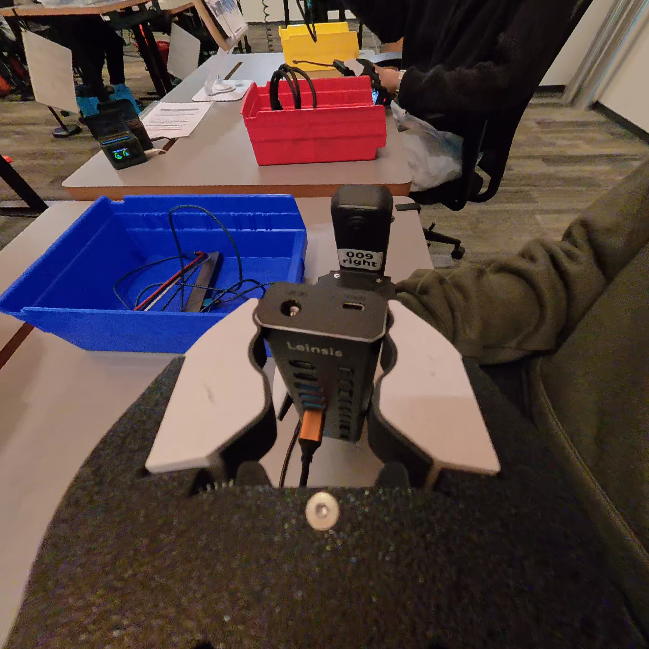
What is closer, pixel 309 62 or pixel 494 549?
pixel 494 549

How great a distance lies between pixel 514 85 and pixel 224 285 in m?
0.804

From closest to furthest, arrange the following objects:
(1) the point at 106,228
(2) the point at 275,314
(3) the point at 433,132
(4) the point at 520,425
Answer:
(4) the point at 520,425, (2) the point at 275,314, (1) the point at 106,228, (3) the point at 433,132

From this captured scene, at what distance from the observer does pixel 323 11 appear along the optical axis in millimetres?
2167

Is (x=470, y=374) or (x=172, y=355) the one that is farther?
(x=172, y=355)

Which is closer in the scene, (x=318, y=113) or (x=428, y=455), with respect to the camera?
(x=428, y=455)

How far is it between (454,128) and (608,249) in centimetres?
73.3

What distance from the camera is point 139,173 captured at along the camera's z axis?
0.613 meters

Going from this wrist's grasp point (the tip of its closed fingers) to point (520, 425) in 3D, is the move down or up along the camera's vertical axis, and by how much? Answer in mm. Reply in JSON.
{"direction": "down", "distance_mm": 36}

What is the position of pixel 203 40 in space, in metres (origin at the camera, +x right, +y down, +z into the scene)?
(-1.402, -3.296, 3.159)

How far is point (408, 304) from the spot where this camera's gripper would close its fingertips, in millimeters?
177

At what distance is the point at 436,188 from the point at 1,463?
1181mm

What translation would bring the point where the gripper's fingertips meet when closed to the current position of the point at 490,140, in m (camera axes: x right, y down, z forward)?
(0.529, -0.574, 0.721)

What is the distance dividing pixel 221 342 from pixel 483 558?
0.285 feet

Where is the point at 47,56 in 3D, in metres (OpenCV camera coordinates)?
(-2.140, -2.072, 2.103)

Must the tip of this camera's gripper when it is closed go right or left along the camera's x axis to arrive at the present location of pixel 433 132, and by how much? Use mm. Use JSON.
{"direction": "right", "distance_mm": 331}

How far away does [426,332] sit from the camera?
10.1cm

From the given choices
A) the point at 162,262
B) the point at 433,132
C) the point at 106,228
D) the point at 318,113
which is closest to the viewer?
the point at 106,228

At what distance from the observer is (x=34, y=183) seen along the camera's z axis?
6.863 ft

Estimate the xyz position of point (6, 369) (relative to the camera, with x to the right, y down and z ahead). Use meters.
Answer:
(-0.407, 0.057, 0.348)

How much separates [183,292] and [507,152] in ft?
3.553

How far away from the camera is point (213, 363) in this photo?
8.7cm

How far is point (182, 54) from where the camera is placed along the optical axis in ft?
9.827

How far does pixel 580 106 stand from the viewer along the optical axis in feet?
8.963

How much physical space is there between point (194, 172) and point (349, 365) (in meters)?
0.677

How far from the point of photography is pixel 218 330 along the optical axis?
0.102 meters

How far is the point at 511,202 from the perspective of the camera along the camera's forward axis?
178.0 centimetres
